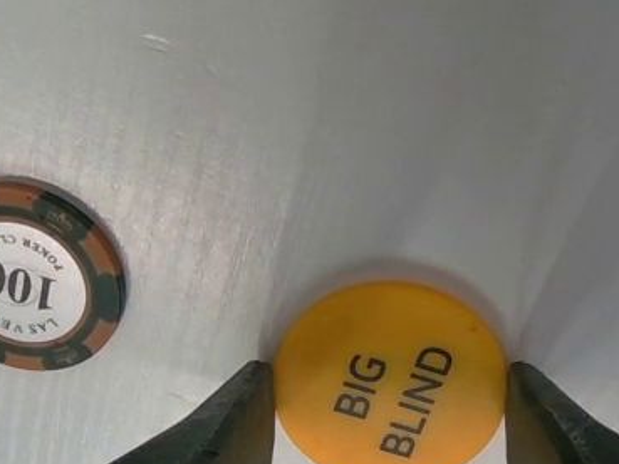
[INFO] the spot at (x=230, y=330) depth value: 5.9 inches
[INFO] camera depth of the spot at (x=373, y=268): 5.5 inches
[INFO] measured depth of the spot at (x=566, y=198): 5.1 inches
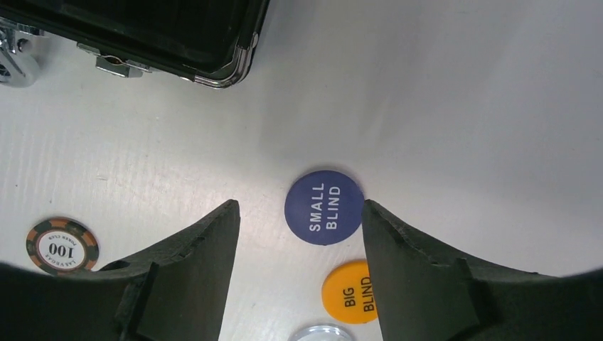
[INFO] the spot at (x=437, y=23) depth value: 6.1 inches
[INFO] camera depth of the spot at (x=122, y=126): 6.5 inches
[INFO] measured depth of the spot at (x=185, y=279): 3.1 inches
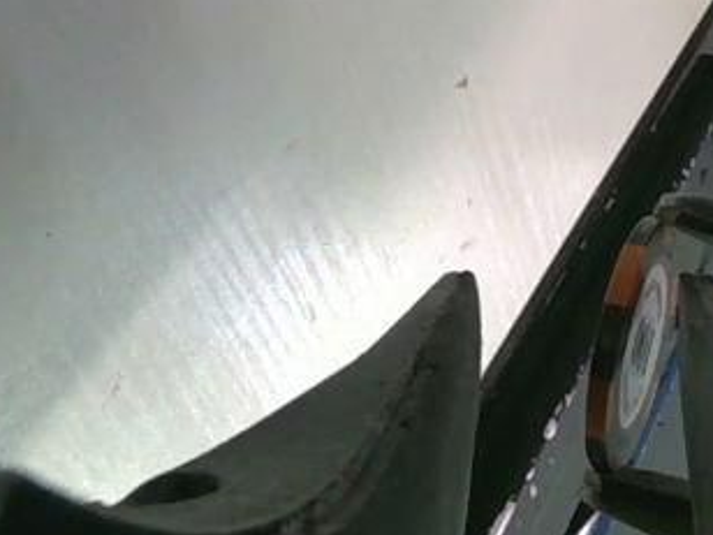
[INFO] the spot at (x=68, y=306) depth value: 5.9 inches
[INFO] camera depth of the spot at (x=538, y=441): 11.0 inches
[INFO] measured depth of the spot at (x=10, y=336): 5.6 inches
